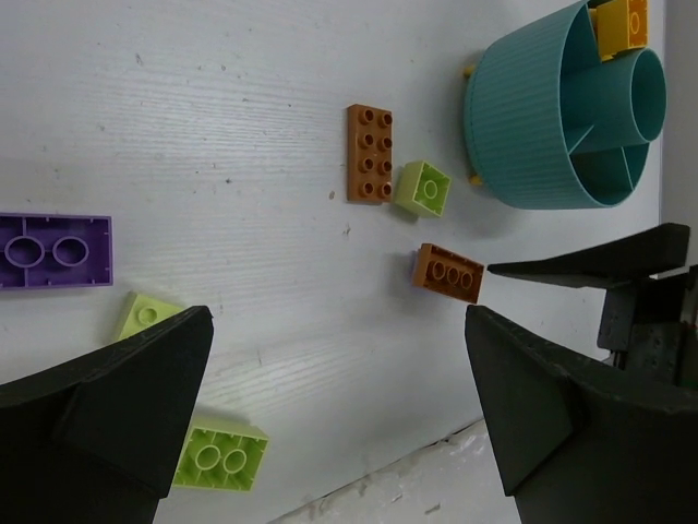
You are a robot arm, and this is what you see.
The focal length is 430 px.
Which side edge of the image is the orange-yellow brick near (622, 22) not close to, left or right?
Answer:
Left
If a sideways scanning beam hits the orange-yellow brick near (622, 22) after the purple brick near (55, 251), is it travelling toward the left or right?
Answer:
Right
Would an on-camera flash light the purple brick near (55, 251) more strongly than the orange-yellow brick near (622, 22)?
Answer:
Yes
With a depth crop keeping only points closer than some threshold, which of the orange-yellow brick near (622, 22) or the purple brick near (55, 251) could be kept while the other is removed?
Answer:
The purple brick
